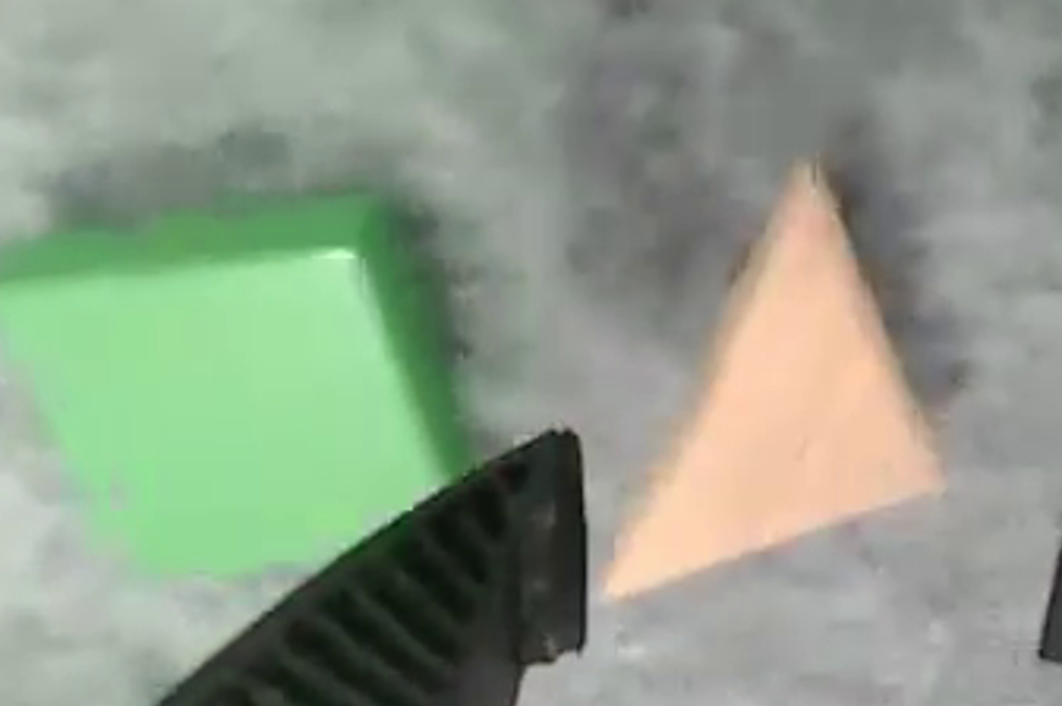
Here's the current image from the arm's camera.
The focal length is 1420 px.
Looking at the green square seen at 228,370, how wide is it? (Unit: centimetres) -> around 3.6 centimetres
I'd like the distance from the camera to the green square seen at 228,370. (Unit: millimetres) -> around 121 millimetres
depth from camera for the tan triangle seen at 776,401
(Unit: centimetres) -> around 13.0 centimetres
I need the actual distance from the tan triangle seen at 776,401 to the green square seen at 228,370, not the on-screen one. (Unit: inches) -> around 1.9 inches
